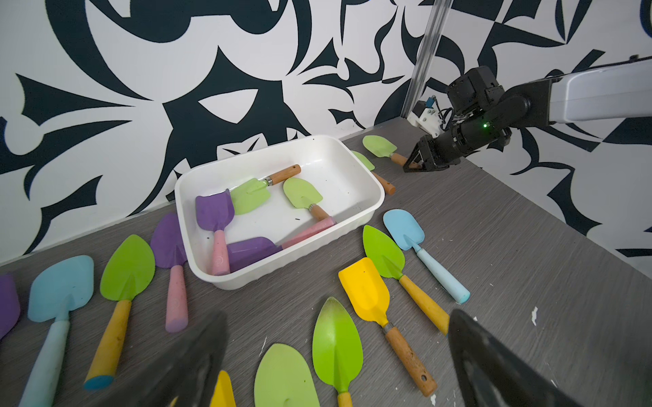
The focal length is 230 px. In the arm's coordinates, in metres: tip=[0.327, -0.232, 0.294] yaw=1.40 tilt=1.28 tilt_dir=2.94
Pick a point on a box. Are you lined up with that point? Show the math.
Box: pixel (356, 223)
Going straight down, the gripper lands: below the picture
Gap right in the picture ≈ 0.064 m
Gap up in the picture ≈ 0.245 m
Picture right, in the arm's axes = (cos(yaw), sin(yaw)) = (cos(1.40), sin(1.40)) = (0.170, 0.985)
Picture up, in the arm's axes = (-sin(yaw), cos(yaw)) = (-0.985, 0.170)
Move = gap right × picture right + gap up × picture up = 0.064 × (0.170, 0.985) + 0.245 × (-0.985, 0.170) = (-0.230, 0.105) m
Target = tip + move = (0.327, -0.232) + (-0.230, 0.105) = (0.097, -0.127) m
Length of the move = √((-0.230)² + 0.105²) = 0.253 m
Lined up (within 0.02 m)? 0.253 ≥ 0.02, so no
